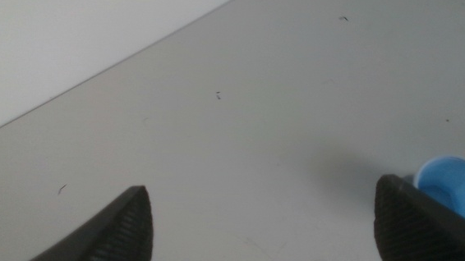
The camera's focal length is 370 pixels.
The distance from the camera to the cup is 40.2 centimeters.
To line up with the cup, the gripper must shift right.
